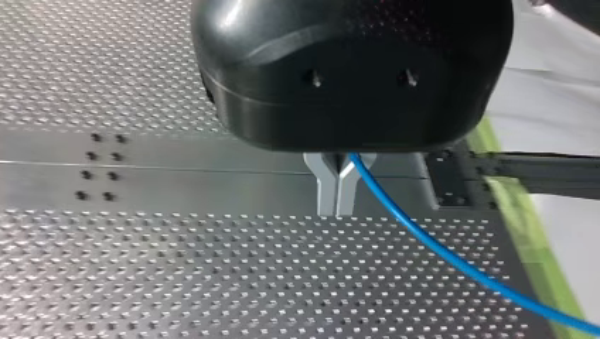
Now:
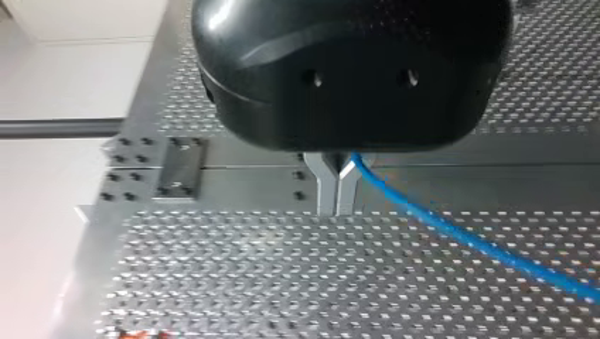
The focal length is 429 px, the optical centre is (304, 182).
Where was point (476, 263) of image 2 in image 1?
[243, 263]
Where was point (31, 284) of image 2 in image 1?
out of view
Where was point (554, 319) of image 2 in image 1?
[300, 312]
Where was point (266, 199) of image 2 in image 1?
[44, 199]
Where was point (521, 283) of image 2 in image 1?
[279, 280]
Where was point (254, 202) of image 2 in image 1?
[29, 201]
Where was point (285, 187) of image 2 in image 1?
[67, 186]
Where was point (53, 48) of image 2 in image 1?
out of view
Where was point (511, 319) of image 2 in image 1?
[263, 313]
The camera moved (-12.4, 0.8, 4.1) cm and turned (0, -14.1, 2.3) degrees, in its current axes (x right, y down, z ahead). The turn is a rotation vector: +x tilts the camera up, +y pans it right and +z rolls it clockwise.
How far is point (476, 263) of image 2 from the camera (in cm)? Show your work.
Same point in image 1: (243, 263)
Lens distortion: small
Without the rotation = (243, 263) rotated by (0, 14.1, -2.3) degrees = (352, 263)
Shift in x = 352 - 476 = -124 px
Pixels from centre = 352 - 304 = 48 px
Depth = (focal length * move right - pixels from centre * move ahead) / shift = (429 * (-12.4) - 48 * 4.1) / (-124) = (-5319.6 - 196.8) / (-124) = -5516.4 / (-124) = 44.5 cm
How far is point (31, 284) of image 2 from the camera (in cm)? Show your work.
Same point in image 1: out of view, so can't triangulate
Estimated depth ≈ 123.2 cm
